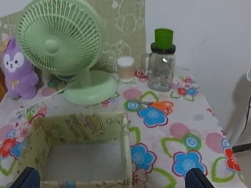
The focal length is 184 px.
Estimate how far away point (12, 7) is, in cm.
46.2
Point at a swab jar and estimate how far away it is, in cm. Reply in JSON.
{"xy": [126, 68], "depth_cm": 56.4}
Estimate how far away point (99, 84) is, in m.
0.57
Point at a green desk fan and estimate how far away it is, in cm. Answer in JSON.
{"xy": [66, 48], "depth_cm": 36.8}
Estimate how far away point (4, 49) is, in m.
0.52
